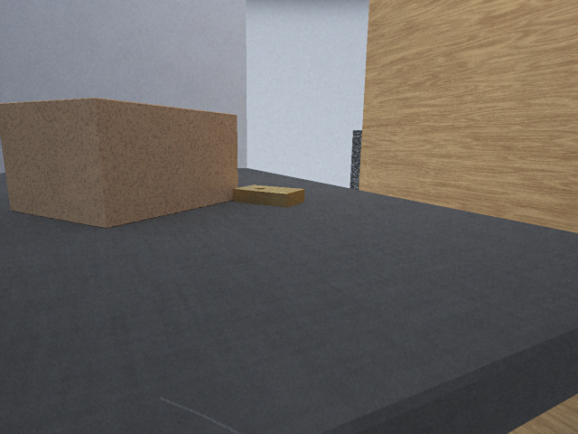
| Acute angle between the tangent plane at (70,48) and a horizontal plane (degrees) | 90 |
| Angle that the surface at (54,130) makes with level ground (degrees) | 90 |
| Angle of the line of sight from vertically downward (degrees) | 78 |
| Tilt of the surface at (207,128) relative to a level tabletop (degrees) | 90 |
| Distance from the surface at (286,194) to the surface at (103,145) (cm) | 17 |
